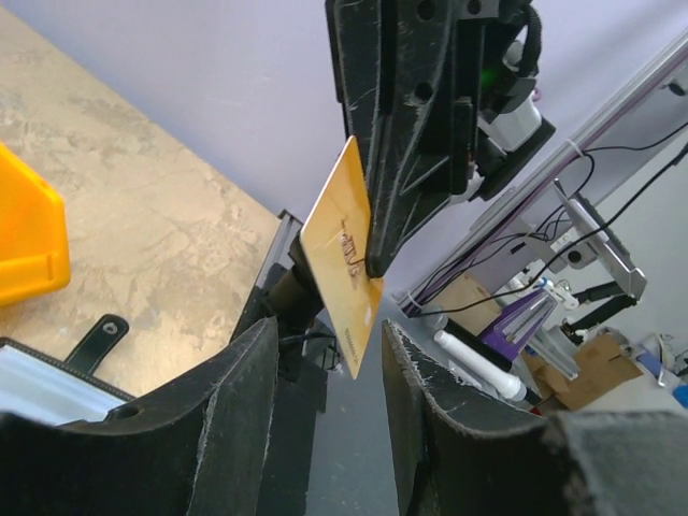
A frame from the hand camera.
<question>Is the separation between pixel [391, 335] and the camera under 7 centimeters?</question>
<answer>Nope.</answer>
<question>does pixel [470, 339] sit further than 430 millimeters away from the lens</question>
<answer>Yep.</answer>
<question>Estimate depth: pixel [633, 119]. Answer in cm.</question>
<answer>67.7</answer>
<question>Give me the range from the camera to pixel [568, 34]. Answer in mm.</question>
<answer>635</answer>
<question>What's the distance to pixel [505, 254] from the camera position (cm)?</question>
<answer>84.0</answer>
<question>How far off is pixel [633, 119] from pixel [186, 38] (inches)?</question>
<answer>28.6</answer>
